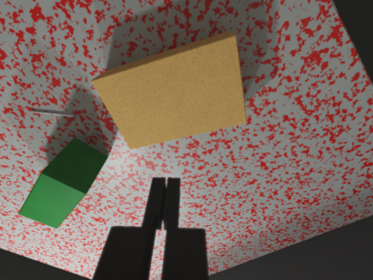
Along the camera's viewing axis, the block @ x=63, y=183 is 18 cm out.
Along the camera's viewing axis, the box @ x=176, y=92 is 16 cm out.
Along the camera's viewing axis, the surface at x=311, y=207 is 29 cm out.
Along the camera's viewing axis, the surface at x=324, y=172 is 25 cm out.
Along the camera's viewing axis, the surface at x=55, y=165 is 19 cm out.
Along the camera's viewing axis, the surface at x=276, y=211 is 30 cm out.
